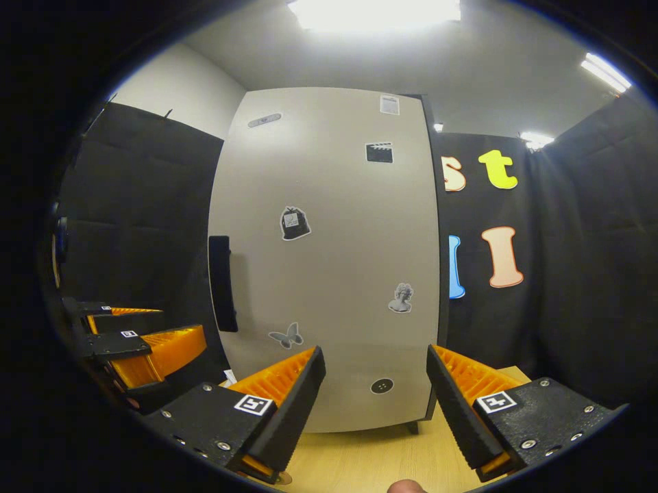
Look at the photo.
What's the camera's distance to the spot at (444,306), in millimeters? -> about 316 millimeters
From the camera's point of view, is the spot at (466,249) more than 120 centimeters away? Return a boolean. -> false
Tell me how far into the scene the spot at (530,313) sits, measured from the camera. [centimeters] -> about 57.3 centimeters
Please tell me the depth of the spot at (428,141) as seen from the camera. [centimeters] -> about 32.9 centimeters
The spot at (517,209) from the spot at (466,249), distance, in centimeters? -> about 36.3 centimeters
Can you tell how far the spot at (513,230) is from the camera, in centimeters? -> about 69.2 centimeters
